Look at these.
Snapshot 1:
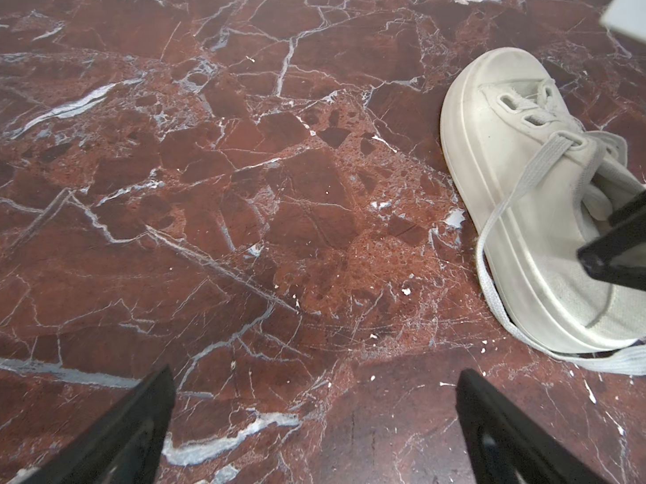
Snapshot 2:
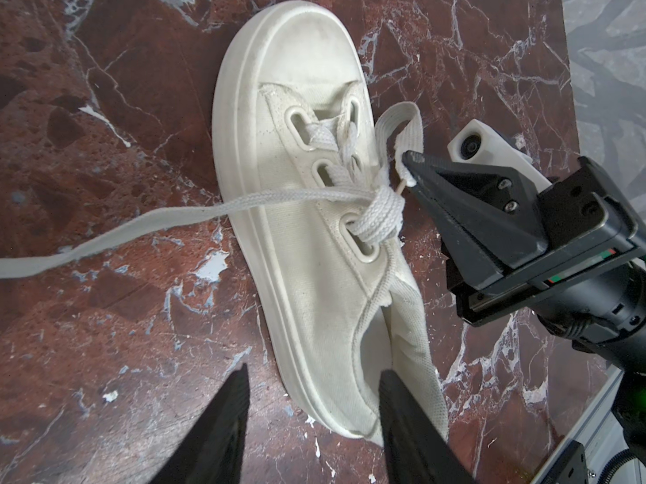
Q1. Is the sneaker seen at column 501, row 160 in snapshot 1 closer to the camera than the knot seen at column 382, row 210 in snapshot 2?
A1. no

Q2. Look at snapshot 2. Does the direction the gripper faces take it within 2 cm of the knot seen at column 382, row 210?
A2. no

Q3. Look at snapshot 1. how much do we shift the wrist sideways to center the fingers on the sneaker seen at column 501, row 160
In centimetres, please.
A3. right: 14.9 cm

